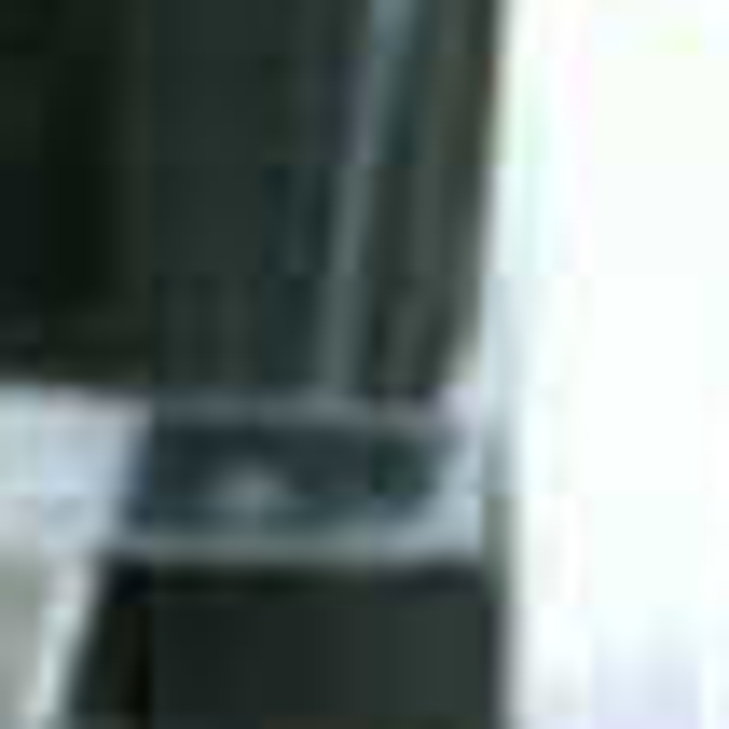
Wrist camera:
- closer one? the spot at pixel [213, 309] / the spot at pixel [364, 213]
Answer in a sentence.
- In this photo, of the spot at pixel [213, 309] and the spot at pixel [364, 213], the one closer to the camera is the spot at pixel [364, 213].
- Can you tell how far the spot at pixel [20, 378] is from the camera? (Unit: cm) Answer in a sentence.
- The range from the camera to the spot at pixel [20, 378] is 50.1 cm.
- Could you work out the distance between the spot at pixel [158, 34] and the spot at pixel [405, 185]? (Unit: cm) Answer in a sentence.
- The vector from the spot at pixel [158, 34] to the spot at pixel [405, 185] has a length of 6.0 cm.
